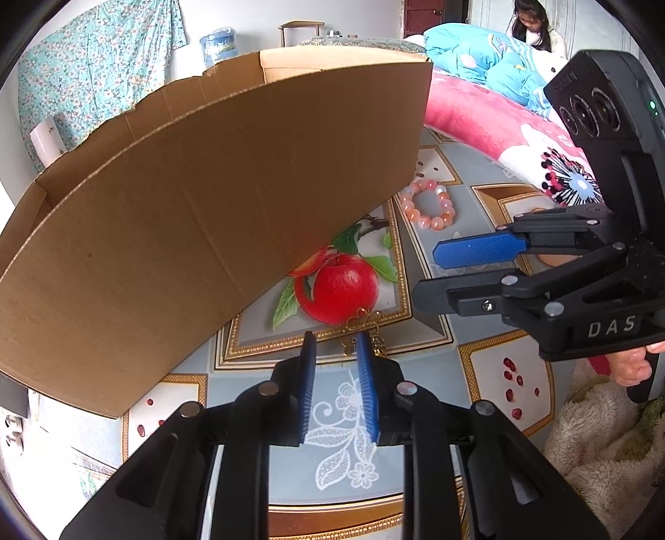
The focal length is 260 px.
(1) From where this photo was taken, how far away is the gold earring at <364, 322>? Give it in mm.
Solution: 138 mm
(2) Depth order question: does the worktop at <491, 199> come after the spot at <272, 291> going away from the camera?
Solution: Yes
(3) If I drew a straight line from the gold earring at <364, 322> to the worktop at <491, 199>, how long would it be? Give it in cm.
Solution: 16.8 cm
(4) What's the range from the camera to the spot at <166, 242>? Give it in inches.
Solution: 3.1 in
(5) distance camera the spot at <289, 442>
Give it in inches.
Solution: 2.5 in
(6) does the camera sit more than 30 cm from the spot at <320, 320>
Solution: No
